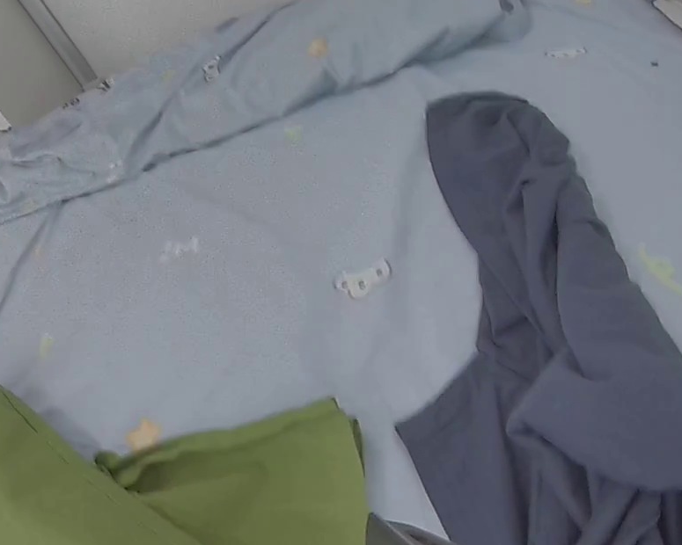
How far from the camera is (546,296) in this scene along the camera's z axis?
32.7 cm

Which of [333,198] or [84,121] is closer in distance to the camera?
[333,198]

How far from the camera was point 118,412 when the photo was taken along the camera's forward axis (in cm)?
36.9

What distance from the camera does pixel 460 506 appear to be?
27.0 cm

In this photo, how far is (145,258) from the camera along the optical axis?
515mm

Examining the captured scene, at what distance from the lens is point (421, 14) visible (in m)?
0.63

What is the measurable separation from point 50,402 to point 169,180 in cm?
36.2

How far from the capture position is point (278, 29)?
712mm

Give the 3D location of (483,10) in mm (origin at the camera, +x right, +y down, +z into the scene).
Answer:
(214, -344, 606)

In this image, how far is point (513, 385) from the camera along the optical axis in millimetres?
318

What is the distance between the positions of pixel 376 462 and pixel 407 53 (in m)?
0.53

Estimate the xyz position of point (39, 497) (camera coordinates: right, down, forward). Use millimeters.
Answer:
(-205, 167, 254)

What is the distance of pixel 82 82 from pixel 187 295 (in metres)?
1.58

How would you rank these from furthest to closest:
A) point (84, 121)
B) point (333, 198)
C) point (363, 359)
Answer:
point (84, 121) > point (333, 198) > point (363, 359)

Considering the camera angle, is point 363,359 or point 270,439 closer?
point 270,439

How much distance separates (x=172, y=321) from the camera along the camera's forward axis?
1.423ft

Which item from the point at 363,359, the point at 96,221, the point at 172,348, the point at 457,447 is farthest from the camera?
the point at 96,221

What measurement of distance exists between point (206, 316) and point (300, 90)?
0.38 meters

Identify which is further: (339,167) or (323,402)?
(339,167)

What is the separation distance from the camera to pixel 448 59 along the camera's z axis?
0.63 meters

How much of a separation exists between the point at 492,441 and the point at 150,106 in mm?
695

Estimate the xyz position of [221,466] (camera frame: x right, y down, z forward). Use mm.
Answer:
(-79, 140, 306)

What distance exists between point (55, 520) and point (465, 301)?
34.7 centimetres
